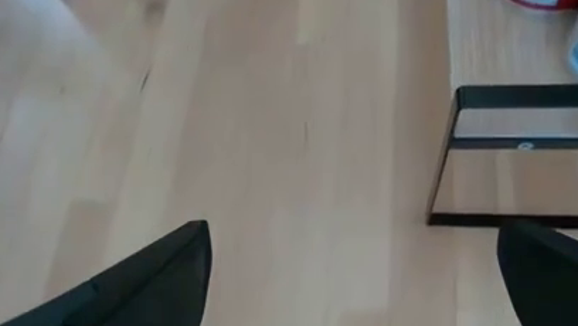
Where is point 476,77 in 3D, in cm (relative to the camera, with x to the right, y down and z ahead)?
(9.4, -4.3, 22.5)

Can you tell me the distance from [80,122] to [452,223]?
0.352m

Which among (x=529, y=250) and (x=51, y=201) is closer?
(x=529, y=250)

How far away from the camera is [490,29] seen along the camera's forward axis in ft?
0.764

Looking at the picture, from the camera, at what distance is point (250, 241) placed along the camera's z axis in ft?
1.212

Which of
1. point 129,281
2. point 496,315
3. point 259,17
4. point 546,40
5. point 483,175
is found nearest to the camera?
point 129,281

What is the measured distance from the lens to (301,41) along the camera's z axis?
17.22 inches

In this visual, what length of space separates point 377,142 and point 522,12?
0.168m

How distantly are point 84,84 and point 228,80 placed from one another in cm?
15.1

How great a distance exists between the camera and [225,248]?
37.1 cm

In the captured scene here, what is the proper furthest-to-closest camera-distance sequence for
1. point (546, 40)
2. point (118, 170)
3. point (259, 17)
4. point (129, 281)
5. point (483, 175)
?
point (259, 17), point (118, 170), point (483, 175), point (546, 40), point (129, 281)

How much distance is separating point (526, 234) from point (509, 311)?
0.846 feet

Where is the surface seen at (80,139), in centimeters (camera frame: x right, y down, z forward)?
(-19.7, -2.2, 44.1)

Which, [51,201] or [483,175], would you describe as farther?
[51,201]

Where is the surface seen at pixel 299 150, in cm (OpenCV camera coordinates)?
(1.0, -1.0, 39.3)

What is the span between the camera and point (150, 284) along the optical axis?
74 mm

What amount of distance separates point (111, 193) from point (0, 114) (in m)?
0.166

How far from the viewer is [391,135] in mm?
382

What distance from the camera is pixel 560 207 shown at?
0.333 meters

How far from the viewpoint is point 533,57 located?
22.2 cm

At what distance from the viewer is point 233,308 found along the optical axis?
351mm

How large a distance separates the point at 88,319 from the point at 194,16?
452 millimetres

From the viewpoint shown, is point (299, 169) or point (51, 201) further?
point (51, 201)
